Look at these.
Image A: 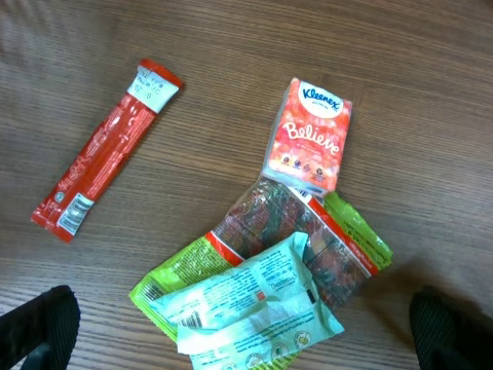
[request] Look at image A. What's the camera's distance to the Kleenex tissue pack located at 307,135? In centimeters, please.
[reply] 23.4 cm.
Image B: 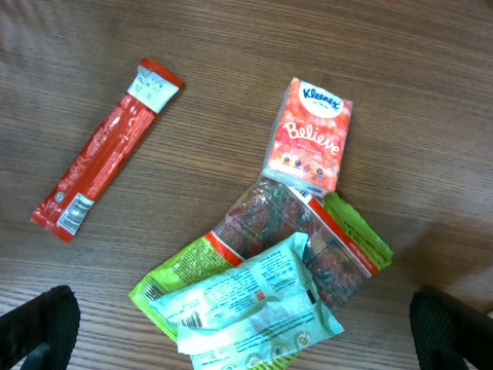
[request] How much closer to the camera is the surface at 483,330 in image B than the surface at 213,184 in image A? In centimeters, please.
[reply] 20.3 cm.
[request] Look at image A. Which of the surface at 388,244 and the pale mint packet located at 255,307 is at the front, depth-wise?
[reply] The pale mint packet located at 255,307.
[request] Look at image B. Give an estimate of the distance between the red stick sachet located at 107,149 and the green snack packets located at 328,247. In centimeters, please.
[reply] 18.3 cm.
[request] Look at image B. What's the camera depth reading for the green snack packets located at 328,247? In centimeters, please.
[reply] 26.0 cm.
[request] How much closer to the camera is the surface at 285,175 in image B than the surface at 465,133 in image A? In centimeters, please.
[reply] 6.0 cm.
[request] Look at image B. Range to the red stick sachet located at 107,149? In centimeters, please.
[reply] 24.6 cm.
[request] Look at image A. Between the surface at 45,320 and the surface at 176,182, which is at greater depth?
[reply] The surface at 176,182.
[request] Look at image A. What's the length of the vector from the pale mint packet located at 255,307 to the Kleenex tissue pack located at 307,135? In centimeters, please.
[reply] 12.6 cm.
